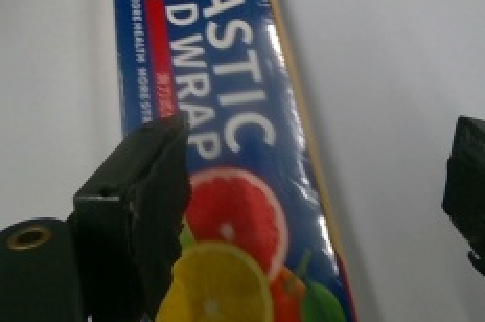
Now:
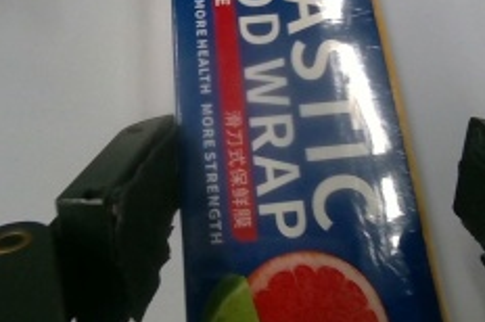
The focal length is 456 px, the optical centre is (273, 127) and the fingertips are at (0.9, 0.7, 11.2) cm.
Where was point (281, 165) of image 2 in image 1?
[200, 108]
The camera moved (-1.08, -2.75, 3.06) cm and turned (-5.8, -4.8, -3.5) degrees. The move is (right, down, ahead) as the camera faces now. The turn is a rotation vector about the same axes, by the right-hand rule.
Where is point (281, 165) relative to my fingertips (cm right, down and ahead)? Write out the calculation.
In image 1: (200, 108)
Lens distortion: small
With the camera's turn undone = (200, 108) rotated by (5.8, 4.8, 3.5) degrees = (241, 59)
Shift in y = 59 - 165 = -106 px
Pixels from centre = 59 - 127 = -68 px
Depth = (focal length · move down - pixels from centre · move ahead) / shift = (456 · (-2.75) - (-68) · 3.06) / (-106) = (-1254 - (-208.08)) / (-106) = -1045.92 / (-106) = 9.9 cm
Right of the camera = (x - centre x) · depth / focal length = (281 - 273) · 9.9 / 456 = 0.2 cm
Down from the camera = (y - centre y) · depth / focal length = (165 - 127) · 9.9 / 456 = 0.8 cm
From the fingertips = (right, down, depth) - fingertips = (0.2, 0.8, 9.9) - (0.9, 0.7, 11.2) = (-0.7, 0.1, -1.3) cm
Would the fingertips close on that exact spot? yes
